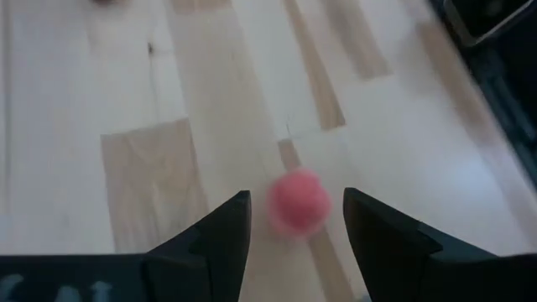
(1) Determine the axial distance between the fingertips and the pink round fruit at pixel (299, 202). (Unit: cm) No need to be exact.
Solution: 2
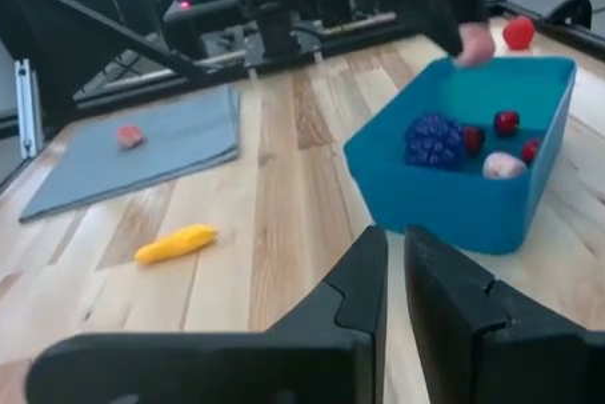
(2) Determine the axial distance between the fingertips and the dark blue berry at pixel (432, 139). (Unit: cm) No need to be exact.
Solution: 24
